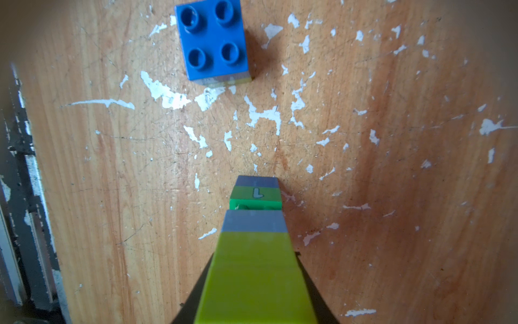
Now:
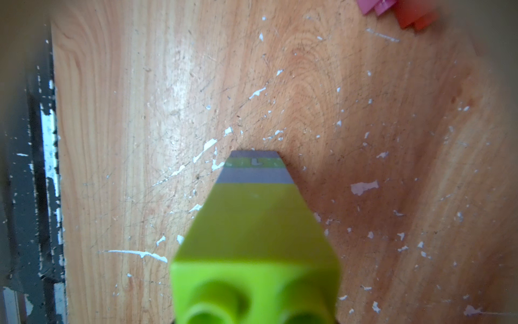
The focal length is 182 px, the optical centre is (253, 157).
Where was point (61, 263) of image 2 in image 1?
[32, 135]
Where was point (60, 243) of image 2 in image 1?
[26, 109]
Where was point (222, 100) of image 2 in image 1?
out of view
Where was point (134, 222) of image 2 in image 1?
[96, 67]
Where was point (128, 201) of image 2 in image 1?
[86, 41]
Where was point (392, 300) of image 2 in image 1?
[394, 135]
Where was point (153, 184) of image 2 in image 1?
[109, 12]
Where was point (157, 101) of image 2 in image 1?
out of view
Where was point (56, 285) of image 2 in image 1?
[31, 163]
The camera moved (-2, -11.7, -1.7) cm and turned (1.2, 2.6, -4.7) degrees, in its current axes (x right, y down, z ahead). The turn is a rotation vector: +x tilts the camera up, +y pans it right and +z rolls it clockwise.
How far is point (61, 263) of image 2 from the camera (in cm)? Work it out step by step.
In image 1: (32, 135)
Lens distortion: small, but non-square pixels can throw off triangulation
Depth by eye ≈ 16.0 cm
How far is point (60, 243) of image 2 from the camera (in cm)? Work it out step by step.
In image 1: (26, 109)
Lens distortion: small, but non-square pixels can throw off triangulation
Depth by eye ≈ 15.5 cm
